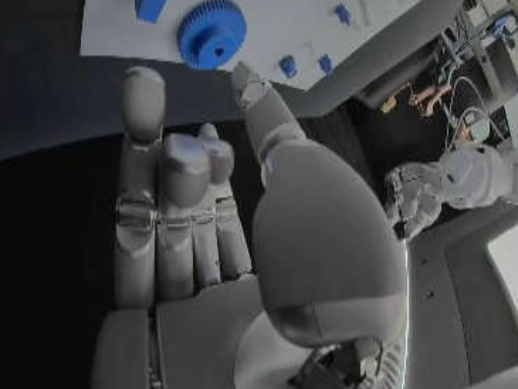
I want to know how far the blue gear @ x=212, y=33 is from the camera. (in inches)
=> 5.0 in
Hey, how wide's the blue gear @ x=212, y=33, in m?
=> 0.057 m
